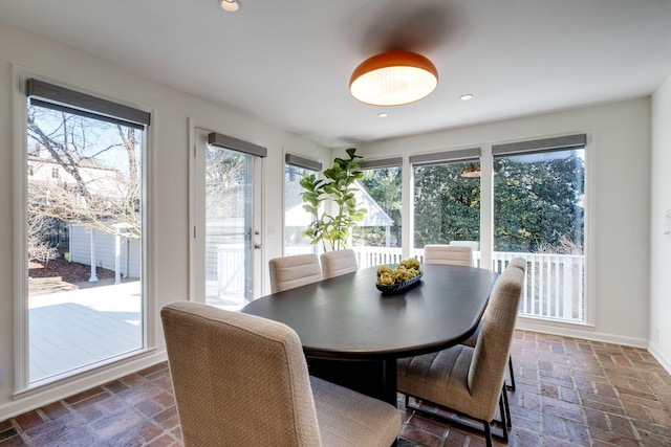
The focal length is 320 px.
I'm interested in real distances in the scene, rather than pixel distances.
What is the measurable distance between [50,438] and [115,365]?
702 millimetres

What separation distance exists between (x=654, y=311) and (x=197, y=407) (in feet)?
12.7

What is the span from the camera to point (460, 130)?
3.96 metres

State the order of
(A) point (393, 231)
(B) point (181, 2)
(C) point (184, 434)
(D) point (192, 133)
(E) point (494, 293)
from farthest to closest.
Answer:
(A) point (393, 231) → (D) point (192, 133) → (B) point (181, 2) → (E) point (494, 293) → (C) point (184, 434)

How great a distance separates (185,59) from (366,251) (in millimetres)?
3366

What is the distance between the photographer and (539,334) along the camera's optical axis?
3426 millimetres

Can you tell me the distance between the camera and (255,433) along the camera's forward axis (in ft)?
2.71

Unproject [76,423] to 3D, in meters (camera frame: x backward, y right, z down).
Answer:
(-1.90, -1.56, 1.21)

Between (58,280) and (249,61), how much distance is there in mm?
2111

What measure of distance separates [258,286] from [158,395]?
1.58m

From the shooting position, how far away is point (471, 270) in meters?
2.70

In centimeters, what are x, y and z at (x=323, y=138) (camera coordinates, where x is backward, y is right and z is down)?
(-446, -17, -120)

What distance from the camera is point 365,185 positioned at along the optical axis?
4.86 metres

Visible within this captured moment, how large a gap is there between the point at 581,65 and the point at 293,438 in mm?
3072

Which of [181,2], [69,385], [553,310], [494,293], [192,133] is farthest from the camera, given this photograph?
[553,310]

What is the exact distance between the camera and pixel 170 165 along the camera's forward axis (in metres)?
2.81

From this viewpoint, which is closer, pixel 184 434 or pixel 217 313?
pixel 217 313

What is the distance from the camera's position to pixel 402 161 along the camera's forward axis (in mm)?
4371

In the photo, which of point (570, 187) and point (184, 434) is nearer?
point (184, 434)

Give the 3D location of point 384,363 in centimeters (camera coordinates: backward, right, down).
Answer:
(-133, 21, 59)

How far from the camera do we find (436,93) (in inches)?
115

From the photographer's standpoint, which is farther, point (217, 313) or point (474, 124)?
point (474, 124)

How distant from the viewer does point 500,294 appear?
1274 mm
